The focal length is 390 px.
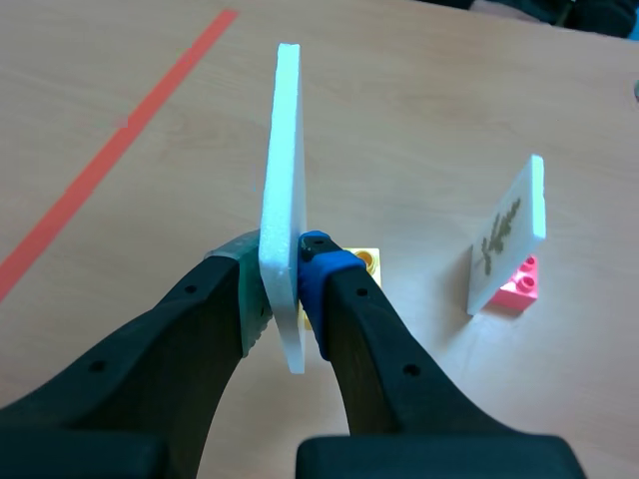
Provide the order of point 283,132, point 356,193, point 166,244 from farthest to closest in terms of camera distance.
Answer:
point 356,193
point 166,244
point 283,132

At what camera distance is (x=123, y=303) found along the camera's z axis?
0.258 metres

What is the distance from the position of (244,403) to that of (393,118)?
0.270 metres

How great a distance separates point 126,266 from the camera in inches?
10.73

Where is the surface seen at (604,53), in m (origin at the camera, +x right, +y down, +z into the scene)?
(0.308, -0.204, 0.425)

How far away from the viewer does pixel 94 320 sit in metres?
0.251

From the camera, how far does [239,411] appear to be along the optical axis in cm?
22.7

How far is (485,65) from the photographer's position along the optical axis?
40.8 centimetres

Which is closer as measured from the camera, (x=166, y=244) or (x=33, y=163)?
(x=166, y=244)

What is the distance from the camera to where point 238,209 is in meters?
0.302

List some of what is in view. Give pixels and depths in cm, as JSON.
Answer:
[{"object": "pink brick", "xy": [518, 290], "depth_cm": 24.5}, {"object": "fern card", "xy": [282, 151], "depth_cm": 10.1}]

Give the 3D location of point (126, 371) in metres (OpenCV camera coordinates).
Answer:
(-0.032, 0.021, 0.062)

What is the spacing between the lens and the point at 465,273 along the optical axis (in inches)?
10.91

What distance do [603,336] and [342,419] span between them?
180mm

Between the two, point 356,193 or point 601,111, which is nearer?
point 356,193

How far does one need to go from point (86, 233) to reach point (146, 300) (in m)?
0.078

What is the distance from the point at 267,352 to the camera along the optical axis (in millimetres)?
245

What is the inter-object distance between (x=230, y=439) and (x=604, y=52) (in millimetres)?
527
